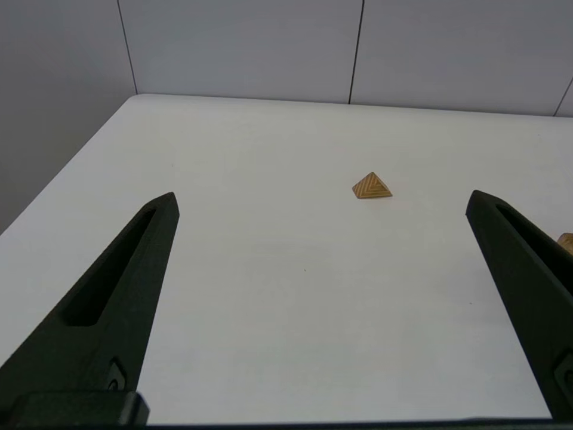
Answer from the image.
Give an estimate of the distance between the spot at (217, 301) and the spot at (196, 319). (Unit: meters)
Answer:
0.025m
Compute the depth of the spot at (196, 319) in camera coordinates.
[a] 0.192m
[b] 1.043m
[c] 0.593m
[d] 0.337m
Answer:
[d]
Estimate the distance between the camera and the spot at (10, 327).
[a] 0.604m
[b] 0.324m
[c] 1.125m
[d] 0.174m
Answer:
[b]
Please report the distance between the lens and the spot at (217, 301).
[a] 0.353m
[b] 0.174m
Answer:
[a]
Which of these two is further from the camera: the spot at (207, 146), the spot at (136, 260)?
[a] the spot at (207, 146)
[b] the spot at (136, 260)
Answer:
[a]
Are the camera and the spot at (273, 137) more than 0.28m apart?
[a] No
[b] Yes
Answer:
[b]
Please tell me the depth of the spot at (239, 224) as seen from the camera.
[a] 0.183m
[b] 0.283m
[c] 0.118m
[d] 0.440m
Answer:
[d]
